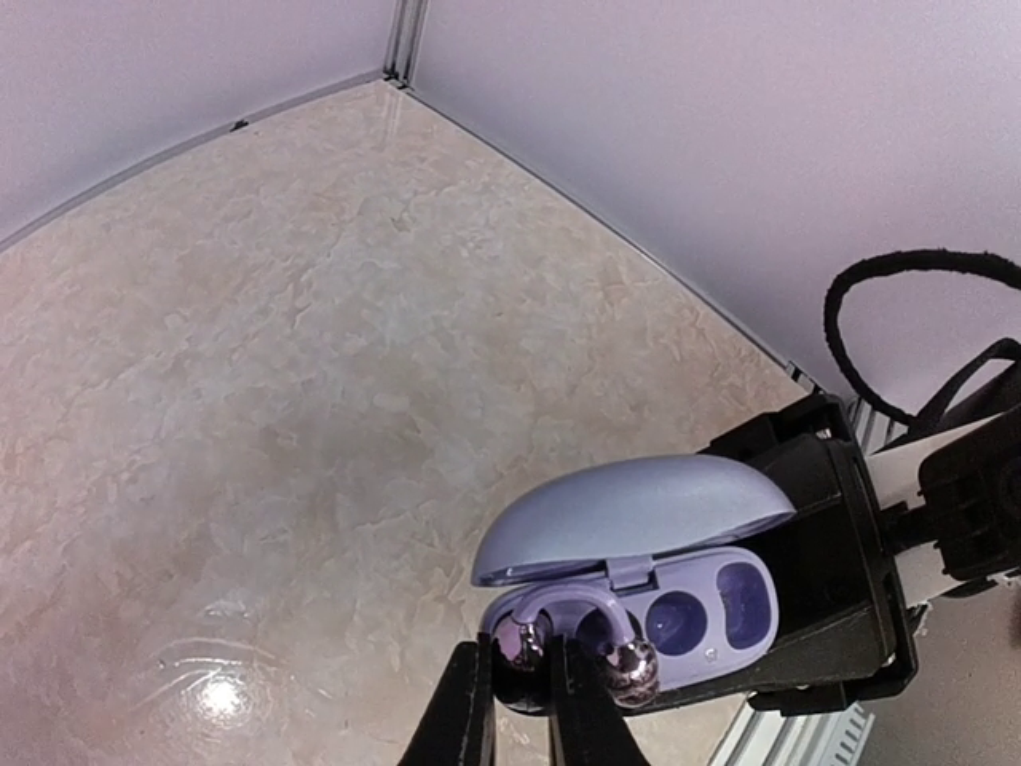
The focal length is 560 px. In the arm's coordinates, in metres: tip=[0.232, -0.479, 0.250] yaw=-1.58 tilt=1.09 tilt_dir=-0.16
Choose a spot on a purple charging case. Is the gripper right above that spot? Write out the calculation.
Purple charging case: at (643, 527)
Going straight down, the gripper lands at: (519, 663)
Offset right in the image ≈ 0.016 m
Offset up in the image ≈ 0.019 m
Image right, in the arm's axes = (cos(yaw), sin(yaw)) = (cos(-1.58), sin(-1.58)) = (-0.009, -1.000)
Image up, in the arm's axes = (-sin(yaw), cos(yaw)) = (1.000, -0.009)
Move = offset right × image right + offset up × image up = 0.016 × (-0.009, -1.000) + 0.019 × (1.000, -0.009) = (0.019, -0.016) m
Target = tip + move = (0.232, -0.479) + (0.019, -0.016) = (0.251, -0.495) m
Length of the move = √(0.019² + (-0.016)²) = 0.025 m
Lined up (within 0.02 m)? 0.025 ≥ 0.02, so no
